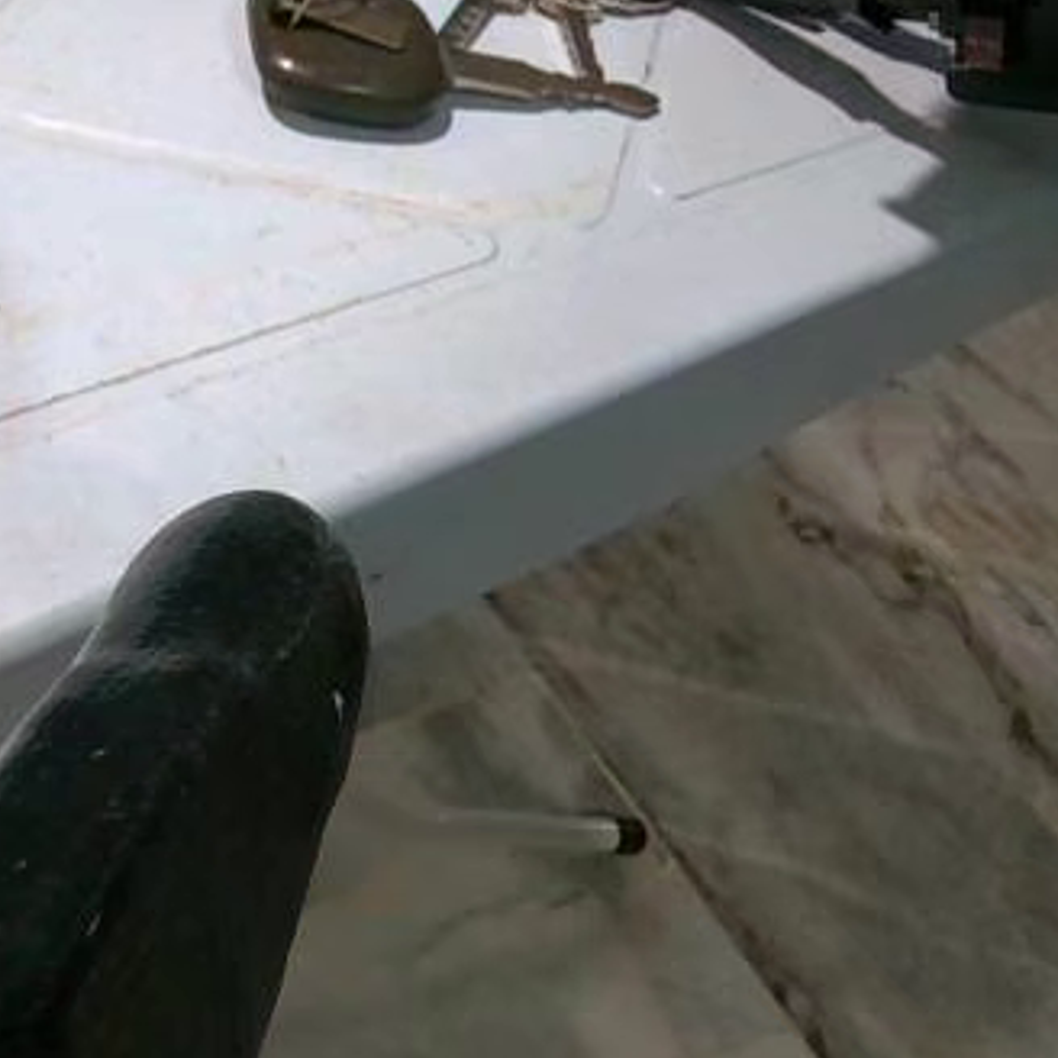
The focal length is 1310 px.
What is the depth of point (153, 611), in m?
0.08
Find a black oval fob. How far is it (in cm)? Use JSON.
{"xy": [353, 62], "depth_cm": 22.2}
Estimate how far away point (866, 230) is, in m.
0.25
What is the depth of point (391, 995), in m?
0.86
